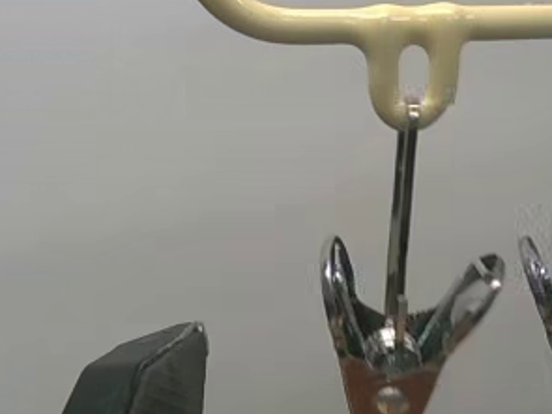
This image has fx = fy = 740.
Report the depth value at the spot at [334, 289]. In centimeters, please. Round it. about 14 cm
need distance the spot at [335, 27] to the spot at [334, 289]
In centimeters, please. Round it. about 5 cm
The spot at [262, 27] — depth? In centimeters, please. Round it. about 13 cm
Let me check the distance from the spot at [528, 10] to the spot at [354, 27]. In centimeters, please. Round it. about 3 cm
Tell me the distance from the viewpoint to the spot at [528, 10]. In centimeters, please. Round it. about 13 cm
